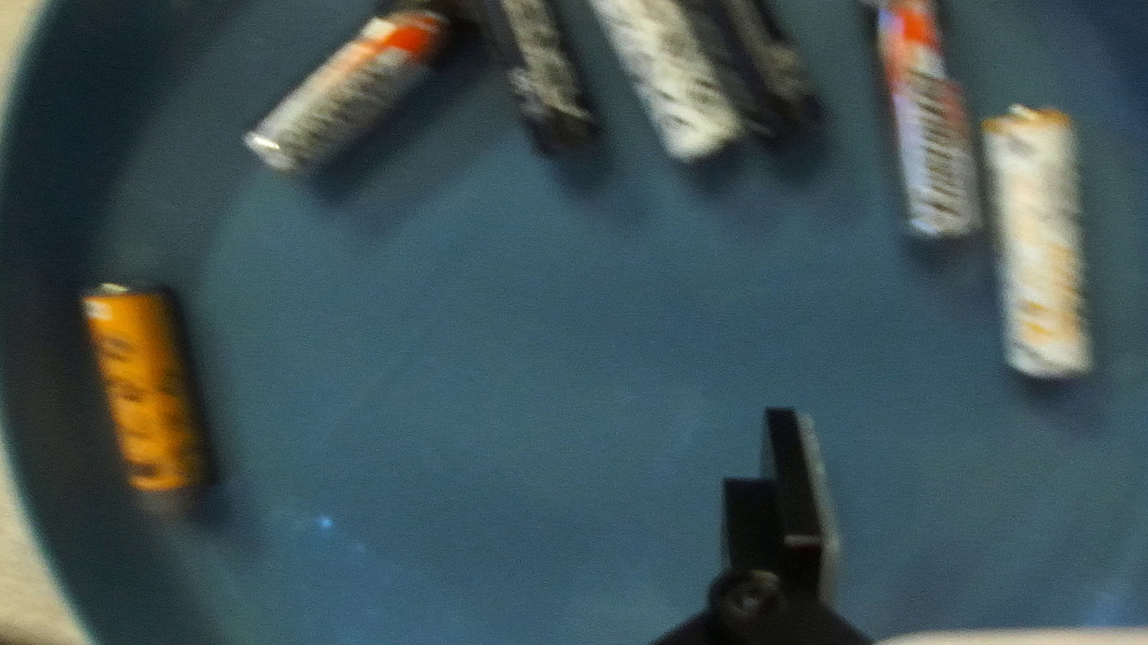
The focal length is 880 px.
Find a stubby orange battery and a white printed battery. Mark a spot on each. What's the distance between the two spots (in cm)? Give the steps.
Stubby orange battery: at (127, 312), depth ≈ 17.8 cm
White printed battery: at (1027, 137), depth ≈ 16.1 cm
Difference in the image plane ≈ 17.8 cm
Depth difference = 17.8 - 16.1 = 1.7 cm
Total distance = √(difference in the image plane² + depth difference²) = √(17.8² + 1.7²) = 17.9 cm
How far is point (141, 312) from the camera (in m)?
0.179
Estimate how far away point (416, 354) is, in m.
0.192
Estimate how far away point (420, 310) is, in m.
0.189
